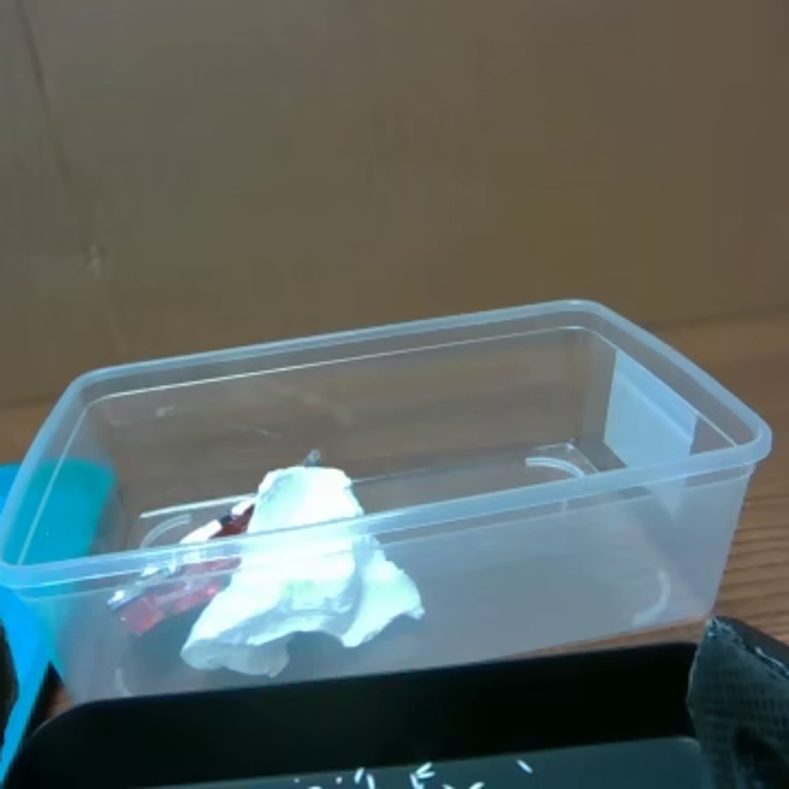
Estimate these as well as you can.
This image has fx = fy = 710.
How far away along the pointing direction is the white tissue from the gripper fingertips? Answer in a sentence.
Along where the gripper points, the separation between its tips and the white tissue is 155 mm.
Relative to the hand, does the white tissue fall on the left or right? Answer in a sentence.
To grasp the white tissue, the jaws have to slide left.
